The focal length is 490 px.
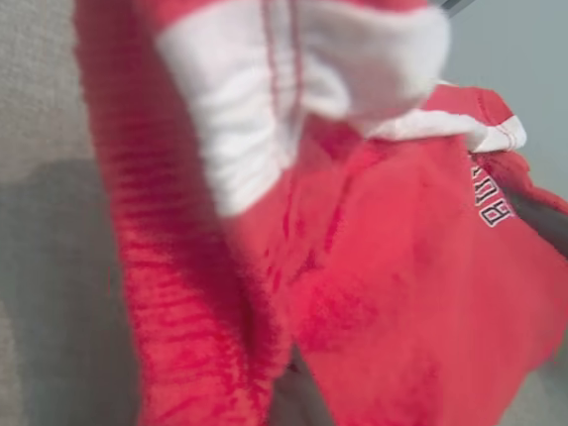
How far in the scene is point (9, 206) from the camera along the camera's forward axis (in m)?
0.099

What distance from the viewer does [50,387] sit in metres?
0.090

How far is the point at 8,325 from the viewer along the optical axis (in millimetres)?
88

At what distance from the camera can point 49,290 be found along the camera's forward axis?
3.83 inches

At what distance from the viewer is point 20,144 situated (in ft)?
0.350

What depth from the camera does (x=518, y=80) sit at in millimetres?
969

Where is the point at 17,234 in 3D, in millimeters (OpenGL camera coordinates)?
(-56, -4, -97)

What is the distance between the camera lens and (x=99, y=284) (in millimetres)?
107

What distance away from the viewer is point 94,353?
9.9 cm

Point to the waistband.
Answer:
(177,282)

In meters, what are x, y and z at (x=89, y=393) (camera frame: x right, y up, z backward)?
(-0.040, -0.038, -0.095)
